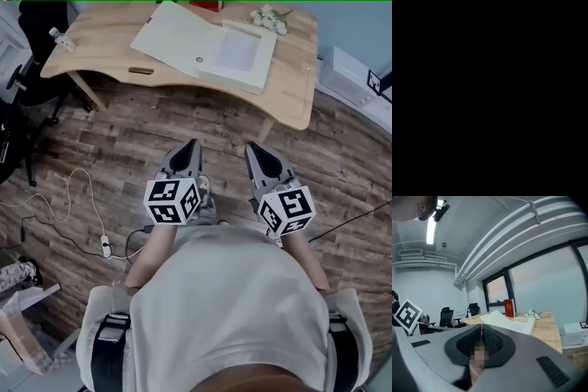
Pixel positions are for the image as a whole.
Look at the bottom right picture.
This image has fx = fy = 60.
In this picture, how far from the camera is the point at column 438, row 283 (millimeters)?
1828 millimeters

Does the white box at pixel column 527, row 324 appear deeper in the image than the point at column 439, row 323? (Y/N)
N

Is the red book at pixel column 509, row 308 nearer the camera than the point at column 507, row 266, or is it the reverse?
the red book at pixel column 509, row 308

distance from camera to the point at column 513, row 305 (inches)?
31.2 inches

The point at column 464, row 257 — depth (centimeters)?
233.0 centimeters

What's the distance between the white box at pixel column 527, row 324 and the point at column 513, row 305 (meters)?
0.403 meters

